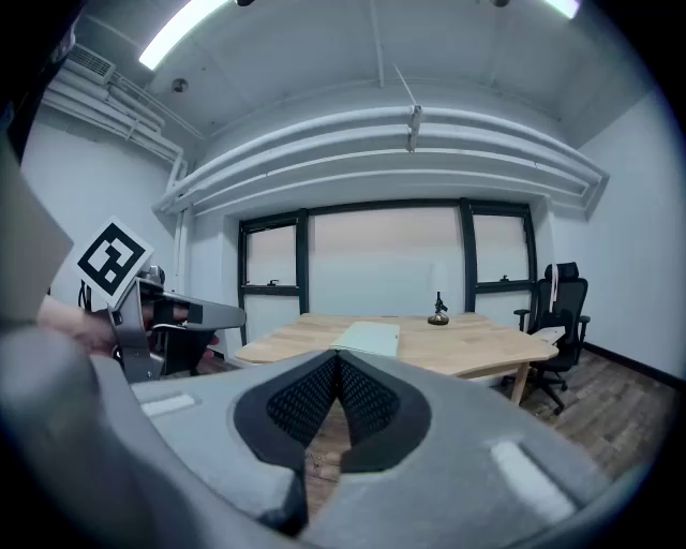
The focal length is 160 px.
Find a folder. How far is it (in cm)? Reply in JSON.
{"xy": [369, 337], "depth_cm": 63.5}
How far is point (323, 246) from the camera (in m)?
1.677
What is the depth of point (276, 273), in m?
1.810
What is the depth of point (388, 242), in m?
1.526
